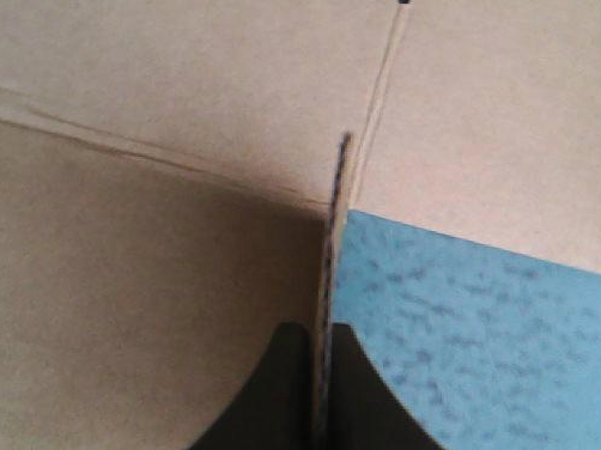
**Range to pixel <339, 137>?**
Around 17.2 cm

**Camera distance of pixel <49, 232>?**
Around 16.0 cm

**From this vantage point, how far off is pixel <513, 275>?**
Around 18.7 cm

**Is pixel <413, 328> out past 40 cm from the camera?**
No

